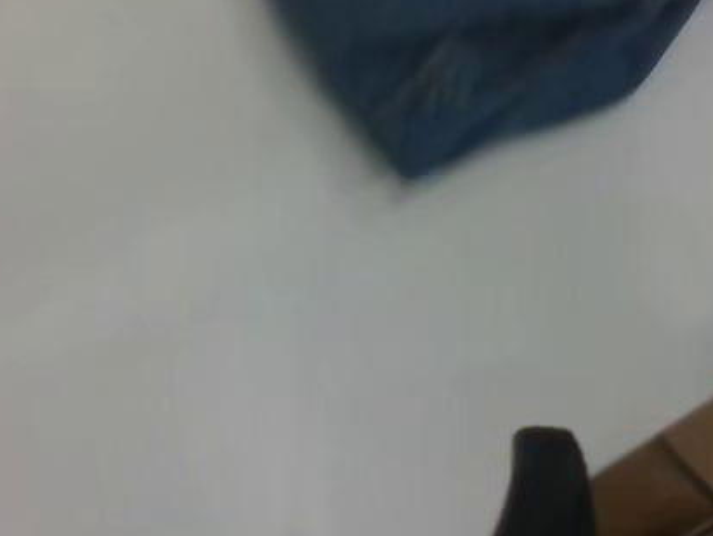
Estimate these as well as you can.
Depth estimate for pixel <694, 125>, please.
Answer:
0.544 m
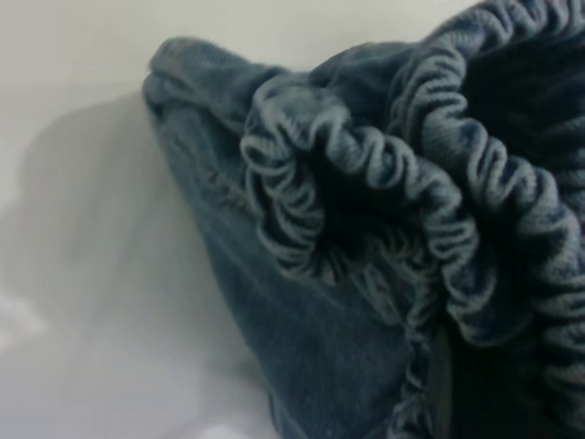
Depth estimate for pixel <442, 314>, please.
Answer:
0.121 m
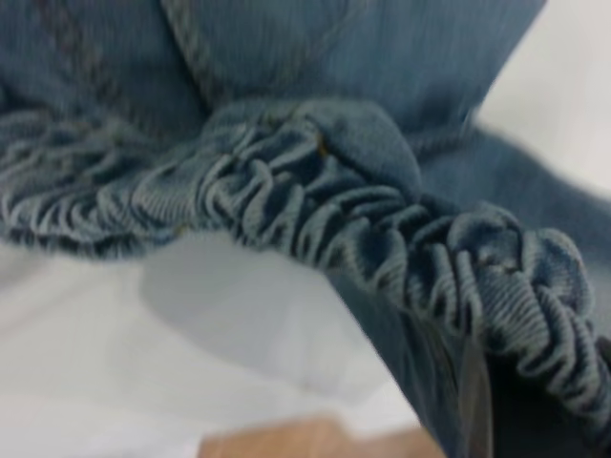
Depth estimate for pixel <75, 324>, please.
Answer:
0.275 m
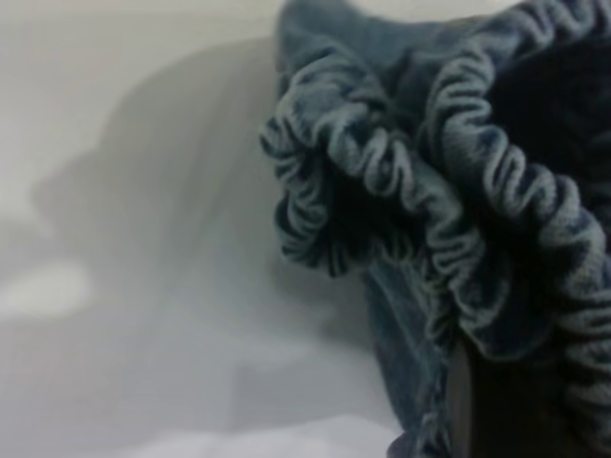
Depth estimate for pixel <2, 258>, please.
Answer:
0.240 m
